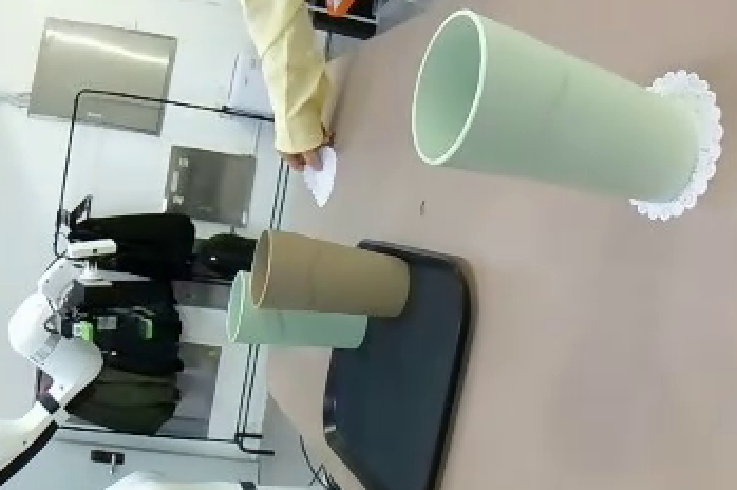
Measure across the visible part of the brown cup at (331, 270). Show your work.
Physical size: about 7.0 cm
Endpoints: (326, 311), (335, 244)
Size in the image = sqrt((335 - 326)^2 + (311 - 244)^2) = 68 px
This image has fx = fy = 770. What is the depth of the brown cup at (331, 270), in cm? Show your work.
Distance from the camera = focal length * physical size / size in the image = 770 * 7.0 / 68 = 79.3 cm
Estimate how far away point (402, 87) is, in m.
0.887
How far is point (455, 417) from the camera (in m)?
0.677
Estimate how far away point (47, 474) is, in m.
4.604
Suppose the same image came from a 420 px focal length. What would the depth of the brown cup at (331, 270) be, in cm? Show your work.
Distance from the camera = focal length * physical size / size in the image = 420 * 7.0 / 68 = 43.2 cm
